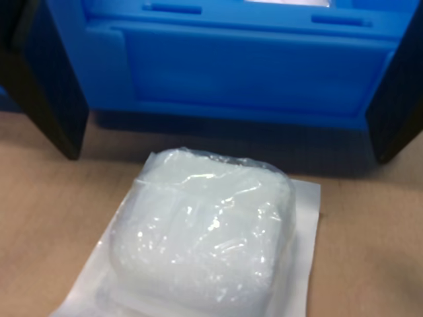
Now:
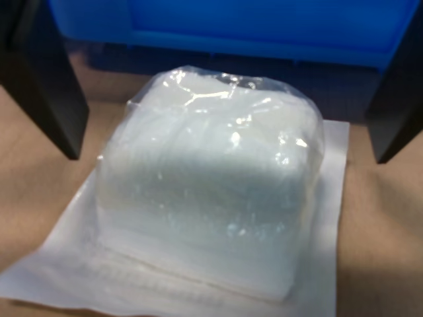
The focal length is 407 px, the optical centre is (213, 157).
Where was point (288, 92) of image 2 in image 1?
[266, 169]
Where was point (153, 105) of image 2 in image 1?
[155, 185]
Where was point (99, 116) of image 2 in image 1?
[108, 175]
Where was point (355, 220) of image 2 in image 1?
[324, 272]
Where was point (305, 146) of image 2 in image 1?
[279, 220]
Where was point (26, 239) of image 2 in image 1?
[51, 295]
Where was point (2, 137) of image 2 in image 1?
[26, 199]
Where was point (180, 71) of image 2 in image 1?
[177, 152]
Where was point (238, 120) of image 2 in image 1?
[223, 201]
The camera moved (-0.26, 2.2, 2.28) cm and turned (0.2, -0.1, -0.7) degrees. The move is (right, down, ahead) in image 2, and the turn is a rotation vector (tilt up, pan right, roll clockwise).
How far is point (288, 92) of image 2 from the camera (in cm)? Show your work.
Same point in image 1: (266, 169)
Lens distortion: small
Corrected for the turn = (266, 169) rotated by (-0.2, 0.1, 0.7) degrees = (267, 171)
Parallax in y = 171 - 92 = 79 px
Pixels from centre = 171 - 157 = 14 px
Depth = (focal length · move down - pixels from centre · move ahead) / parallax = (407 · 2.2 - 14 · 2.28) / 79 = (895.4 - 31.92) / 79 = 863.48 / 79 = 10.9 cm
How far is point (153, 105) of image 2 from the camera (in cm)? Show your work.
Same point in image 1: (155, 185)
Lens distortion: small
Corrected for the turn = (155, 185) rotated by (-0.2, 0.1, 0.7) degrees = (155, 186)
Parallax in y = 186 - 105 = 81 px
Pixels from centre = 186 - 157 = 29 px
Depth = (focal length · move down - pixels from centre · move ahead) / parallax = (407 · 2.2 - 29 · 2.28) / 81 = (895.4 - 66.12) / 81 = 829.28 / 81 = 10.2 cm
